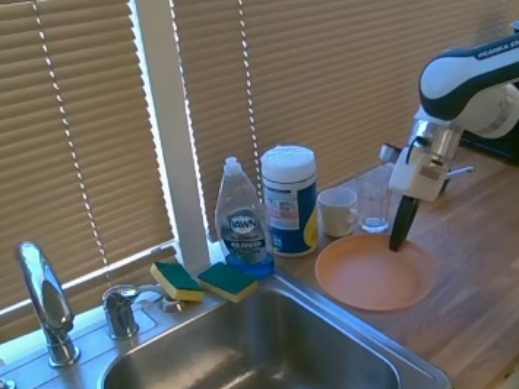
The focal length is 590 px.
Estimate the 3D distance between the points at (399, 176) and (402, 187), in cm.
1.9
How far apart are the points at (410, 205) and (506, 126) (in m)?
0.202
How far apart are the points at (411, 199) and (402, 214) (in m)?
0.031
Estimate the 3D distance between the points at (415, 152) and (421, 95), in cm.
9.7
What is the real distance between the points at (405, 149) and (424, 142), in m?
0.050
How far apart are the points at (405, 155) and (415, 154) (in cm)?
1.8
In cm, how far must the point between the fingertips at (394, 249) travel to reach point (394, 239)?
2.1
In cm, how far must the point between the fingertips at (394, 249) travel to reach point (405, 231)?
3.8
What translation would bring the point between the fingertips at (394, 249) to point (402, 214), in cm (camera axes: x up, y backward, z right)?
6.1, 2.4, 1.3
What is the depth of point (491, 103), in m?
0.862
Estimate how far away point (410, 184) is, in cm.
91.8
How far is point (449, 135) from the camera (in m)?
0.962
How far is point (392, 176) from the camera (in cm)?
92.4
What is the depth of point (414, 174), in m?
0.919
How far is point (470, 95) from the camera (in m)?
0.820
